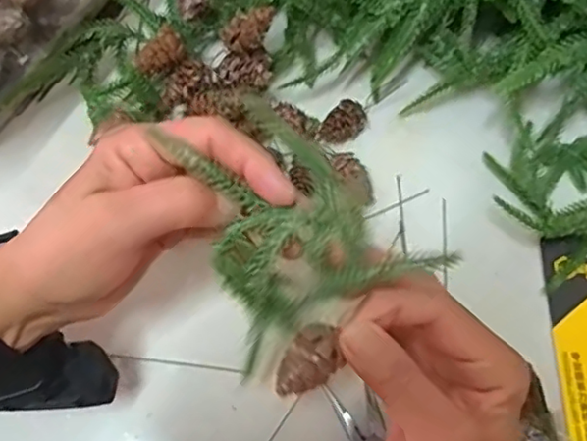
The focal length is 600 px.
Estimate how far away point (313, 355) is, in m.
0.240
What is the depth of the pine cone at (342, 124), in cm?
39.8
